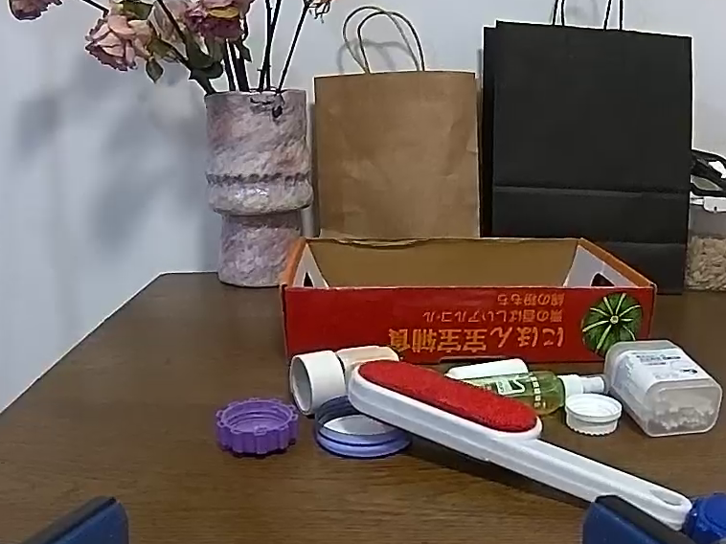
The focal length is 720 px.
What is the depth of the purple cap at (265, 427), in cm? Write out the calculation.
True size ≈ 5.4 cm
Edges: (215, 427), (297, 427)
Size in pixels = 297 - 215 = 82 px
Distance from the camera = focal length · true size / size in pixels = 720 · 5.4 / 82 = 47.4 cm
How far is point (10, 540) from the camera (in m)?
0.36
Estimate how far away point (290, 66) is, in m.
0.91
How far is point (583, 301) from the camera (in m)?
0.60
